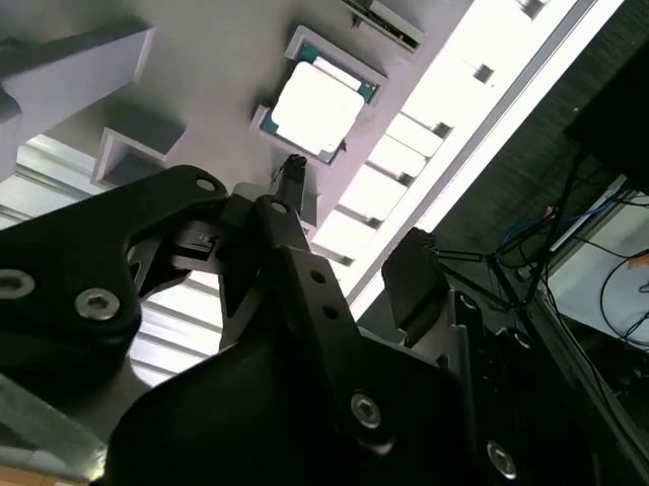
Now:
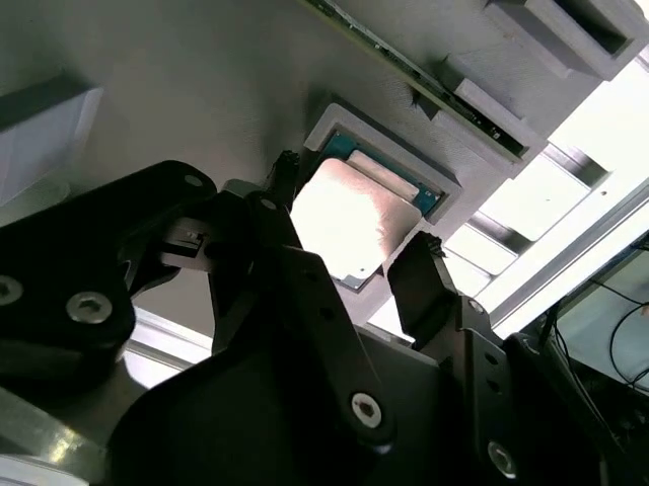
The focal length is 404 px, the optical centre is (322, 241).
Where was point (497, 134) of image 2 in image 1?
[401, 35]
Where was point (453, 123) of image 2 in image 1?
[372, 29]
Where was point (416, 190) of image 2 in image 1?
[359, 83]
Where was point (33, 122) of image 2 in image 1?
[124, 40]
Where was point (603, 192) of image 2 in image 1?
[492, 85]
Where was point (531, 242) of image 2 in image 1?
[450, 128]
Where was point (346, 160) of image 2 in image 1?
[312, 63]
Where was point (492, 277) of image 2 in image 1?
[427, 159]
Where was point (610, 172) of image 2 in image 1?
[494, 70]
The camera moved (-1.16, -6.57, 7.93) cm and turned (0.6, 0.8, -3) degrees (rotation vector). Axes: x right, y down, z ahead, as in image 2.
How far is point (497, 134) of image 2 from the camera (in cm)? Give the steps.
Match in image 1: (401, 35)
Lens distortion: small
Without the rotation = (401, 35) rotated by (-0.6, -0.8, 3) degrees = (405, 45)
Shift in x = 405 - 497 = -92 px
Pixels from centre = 405 - 322 = 83 px
Depth = (focal length * move right - pixels from centre * move ahead) / shift = (404 * (-1.16) - 83 * 7.93) / (-92) = (-468.64 - 658.19) / (-92) = -1126.83 / (-92) = 12.2 cm
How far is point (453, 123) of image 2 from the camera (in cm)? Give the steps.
Match in image 1: (372, 29)
Lens distortion: small
Without the rotation = (372, 29) rotated by (-0.6, -0.8, 3) degrees = (377, 37)
Shift in y = 37 - 123 = -86 px
Pixels from centre = 37 - 241 = -204 px
Depth = (focal length * move down - pixels from centre * move ahead) / shift = (404 * (-6.57) - (-204) * 7.93) / (-86) = (-2654.28 - (-1617.72)) / (-86) = -1036.56 / (-86) = 12.1 cm
